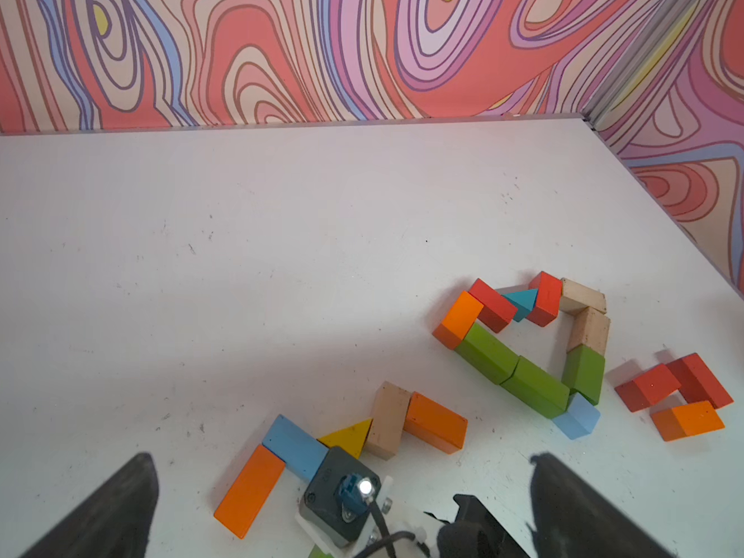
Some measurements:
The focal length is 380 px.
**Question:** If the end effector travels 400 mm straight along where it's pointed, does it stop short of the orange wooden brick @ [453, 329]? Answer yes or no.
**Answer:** no

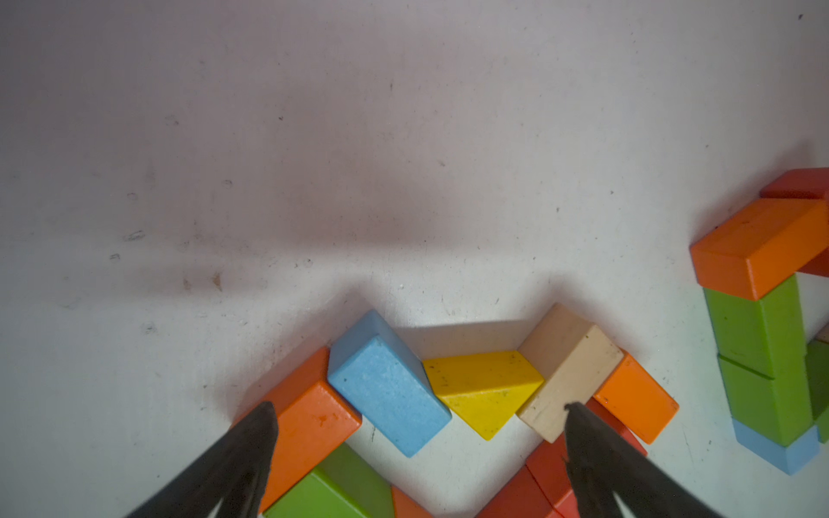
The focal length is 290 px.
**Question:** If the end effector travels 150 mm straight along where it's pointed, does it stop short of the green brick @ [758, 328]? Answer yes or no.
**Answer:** no

